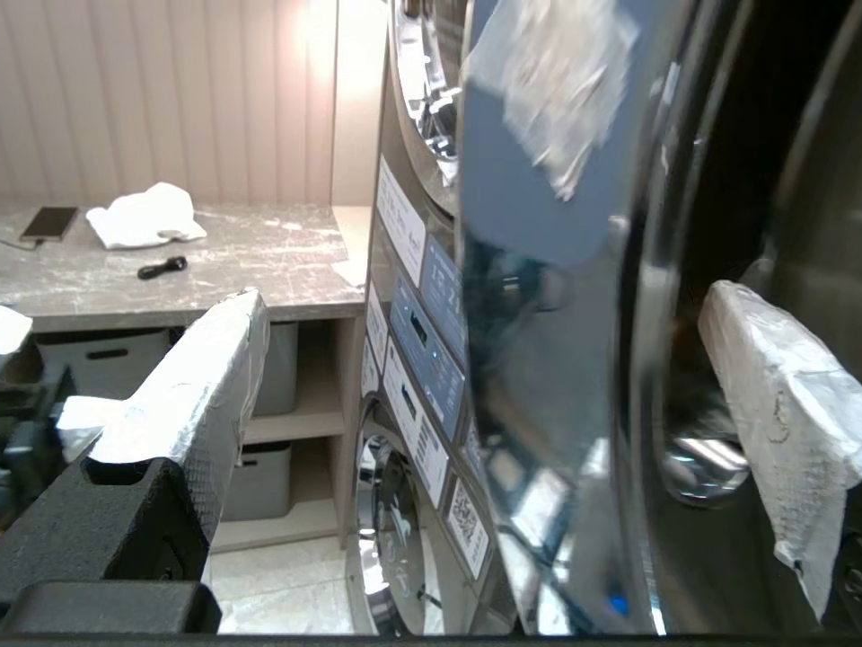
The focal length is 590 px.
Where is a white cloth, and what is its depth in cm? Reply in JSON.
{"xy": [145, 217], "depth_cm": 126.5}
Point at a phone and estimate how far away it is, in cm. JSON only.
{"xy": [47, 224], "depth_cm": 129.4}
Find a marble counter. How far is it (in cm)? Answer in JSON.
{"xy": [237, 270], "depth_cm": 126.0}
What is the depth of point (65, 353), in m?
1.094
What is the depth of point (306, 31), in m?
1.333
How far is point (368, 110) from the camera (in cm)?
144.8
